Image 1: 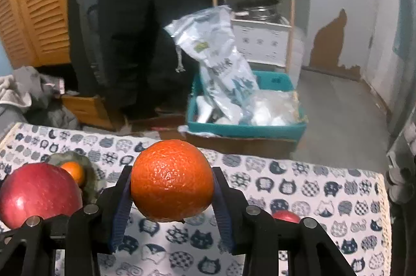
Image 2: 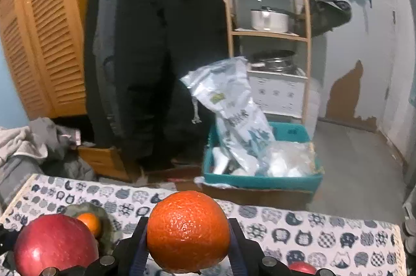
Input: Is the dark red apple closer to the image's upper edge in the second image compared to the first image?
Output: no
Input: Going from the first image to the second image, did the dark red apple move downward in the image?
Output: yes
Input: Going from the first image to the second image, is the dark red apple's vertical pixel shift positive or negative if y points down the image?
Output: positive
